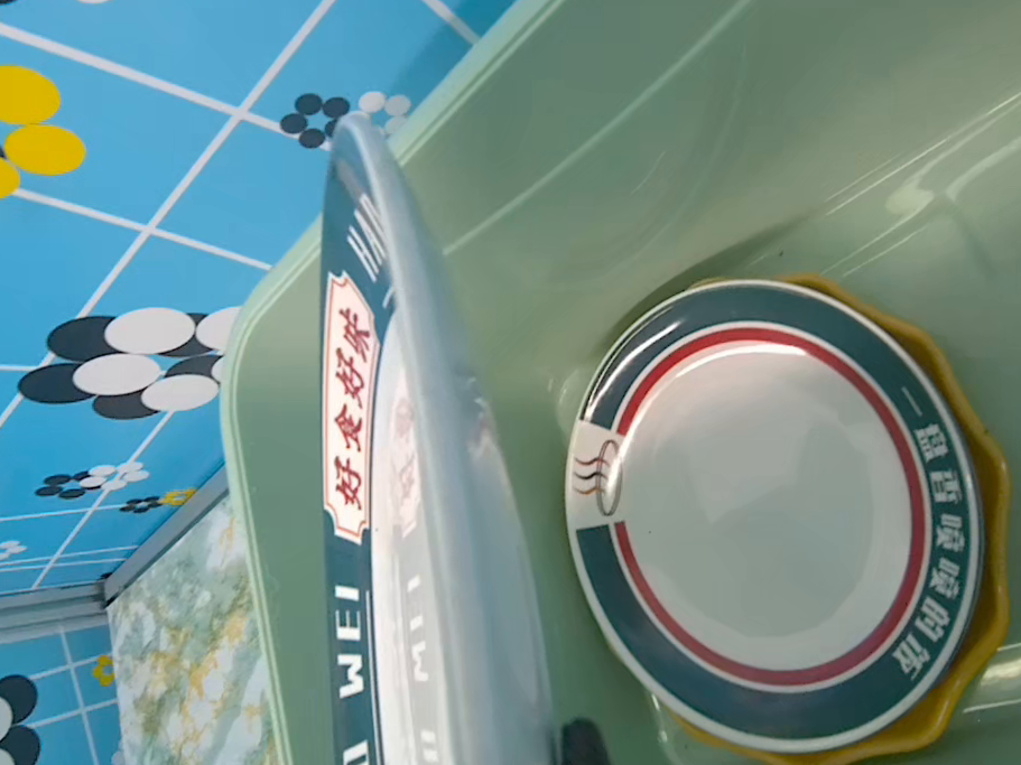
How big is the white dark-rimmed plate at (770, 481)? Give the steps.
Actual size ≈ 16.7 cm
Edges: (625, 662), (921, 367)
Size in the image = √((921 − 625)² + (662 − 367)²) = 418 px
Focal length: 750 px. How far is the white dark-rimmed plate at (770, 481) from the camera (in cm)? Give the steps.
Distance from the camera = focal length × actual size ÷ size in the image = 750 × 16.7 ÷ 418 = 30.0 cm
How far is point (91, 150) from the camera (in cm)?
36.6
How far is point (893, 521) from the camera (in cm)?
27.6
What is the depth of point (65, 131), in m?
0.351
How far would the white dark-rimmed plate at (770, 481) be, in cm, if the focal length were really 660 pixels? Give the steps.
Distance from the camera = focal length × actual size ÷ size in the image = 660 × 16.7 ÷ 418 = 26.4 cm
